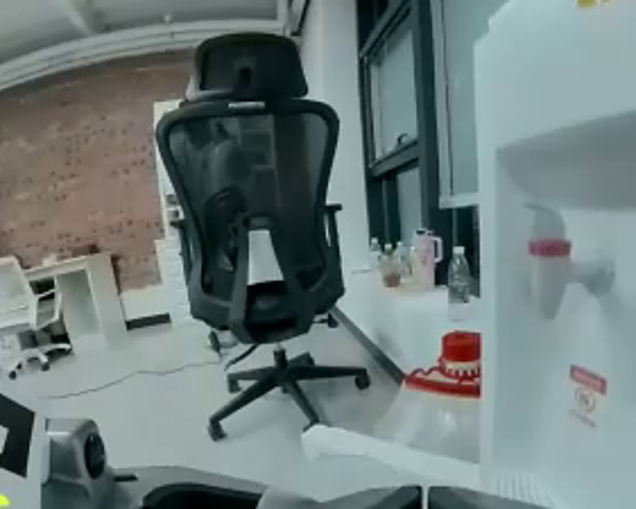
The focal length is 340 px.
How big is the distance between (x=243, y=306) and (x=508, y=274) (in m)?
0.892

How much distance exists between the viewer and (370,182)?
2.373 metres

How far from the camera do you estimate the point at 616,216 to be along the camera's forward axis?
145 millimetres

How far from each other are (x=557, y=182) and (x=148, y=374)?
224.5cm

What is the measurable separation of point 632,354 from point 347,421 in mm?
1146

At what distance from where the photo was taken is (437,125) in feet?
4.693

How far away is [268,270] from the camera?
1.044 metres

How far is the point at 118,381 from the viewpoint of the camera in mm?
1908

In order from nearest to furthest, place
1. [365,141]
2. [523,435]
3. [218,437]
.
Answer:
[523,435]
[218,437]
[365,141]

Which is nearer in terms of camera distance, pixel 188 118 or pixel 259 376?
pixel 188 118

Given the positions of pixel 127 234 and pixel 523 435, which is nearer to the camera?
pixel 523 435

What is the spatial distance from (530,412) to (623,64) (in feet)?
0.823

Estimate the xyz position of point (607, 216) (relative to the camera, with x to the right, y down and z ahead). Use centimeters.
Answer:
(16.0, -3.0, 15.1)

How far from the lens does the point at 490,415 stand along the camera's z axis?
0.245 m

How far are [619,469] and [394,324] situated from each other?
121.7 centimetres

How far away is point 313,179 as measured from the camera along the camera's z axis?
1099 millimetres

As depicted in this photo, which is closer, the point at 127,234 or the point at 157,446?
the point at 157,446

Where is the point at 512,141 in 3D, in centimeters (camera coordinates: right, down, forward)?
(12.3, -8.1, 20.3)

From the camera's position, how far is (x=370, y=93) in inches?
89.64

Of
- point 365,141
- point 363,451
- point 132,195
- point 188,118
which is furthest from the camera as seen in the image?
point 132,195

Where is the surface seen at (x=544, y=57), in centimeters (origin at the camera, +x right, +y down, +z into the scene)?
(12.1, -12.3, 16.4)

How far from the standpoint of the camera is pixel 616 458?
0.435 ft

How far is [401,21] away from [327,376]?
1894mm
